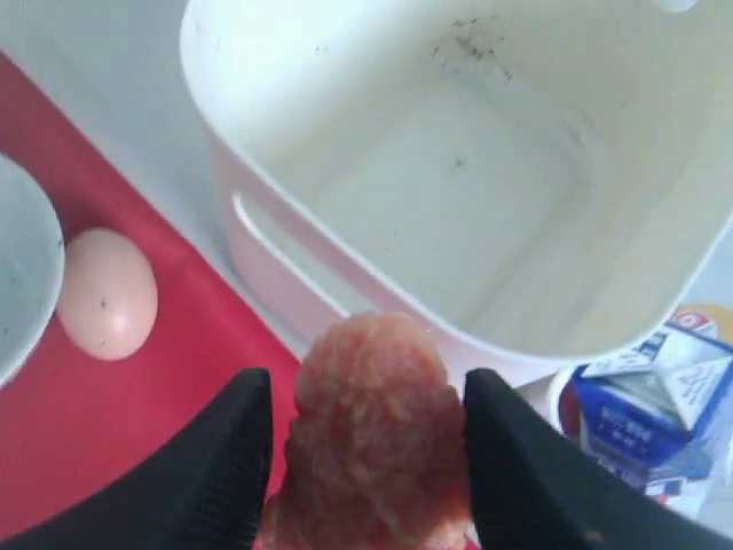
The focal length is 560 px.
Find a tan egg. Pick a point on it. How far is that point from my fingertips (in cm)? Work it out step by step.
Where the fingertips would meet: pixel (371, 411), depth ≈ 12.0 cm
Tan egg: pixel (108, 304), depth ≈ 24.2 cm
Forward = object depth − fingertip depth = 24.2 − 12.0 = 12.2 cm
Right of the fingertips ≈ -11.1 cm
Down from the fingertips ≈ -1.2 cm
Distance = √(forward² + right² + down²) = √(12.2² + (-11.1)² + (-1.2)²) = 16.5 cm
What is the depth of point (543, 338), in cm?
30.0
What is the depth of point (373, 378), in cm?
10.6
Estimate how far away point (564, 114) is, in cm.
37.1
